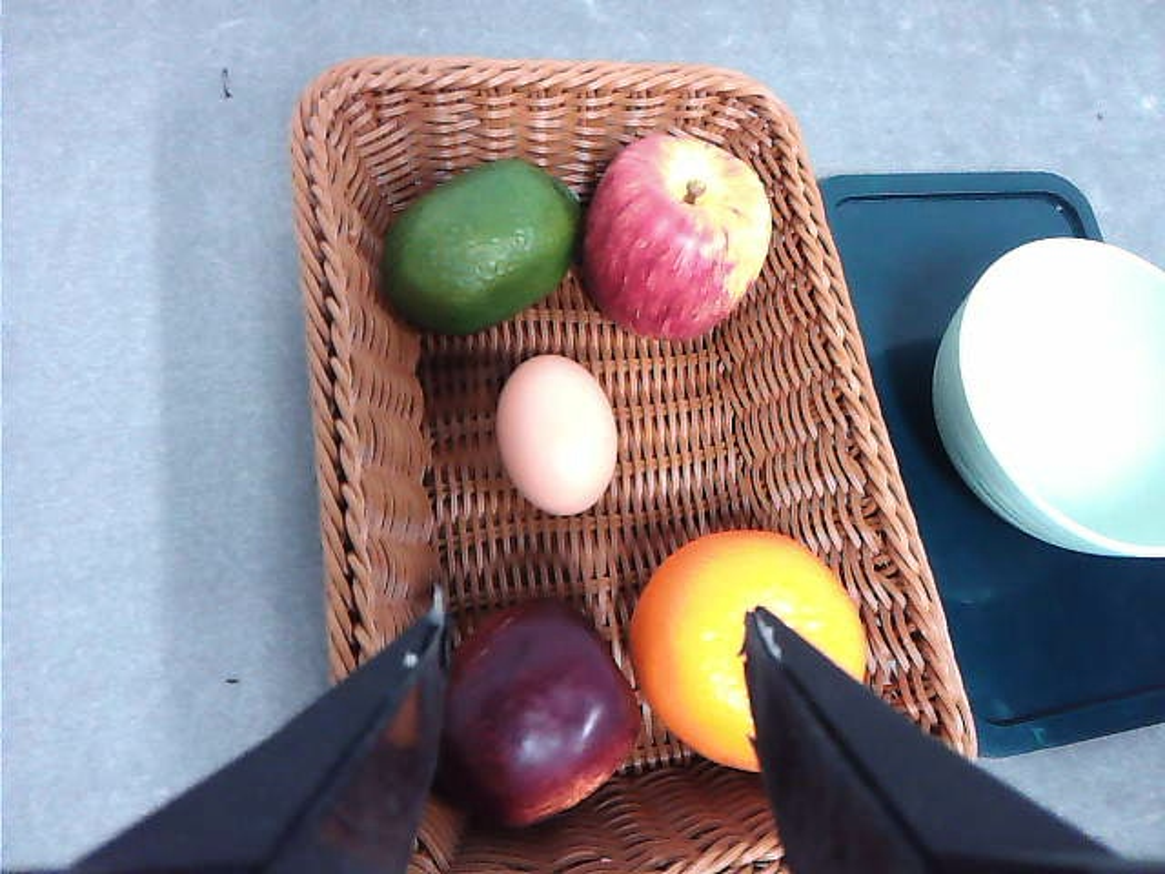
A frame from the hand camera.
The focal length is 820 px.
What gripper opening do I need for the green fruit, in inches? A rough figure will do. 2
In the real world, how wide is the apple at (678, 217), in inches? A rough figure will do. 3
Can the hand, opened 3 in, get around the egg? yes
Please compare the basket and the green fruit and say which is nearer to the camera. green fruit
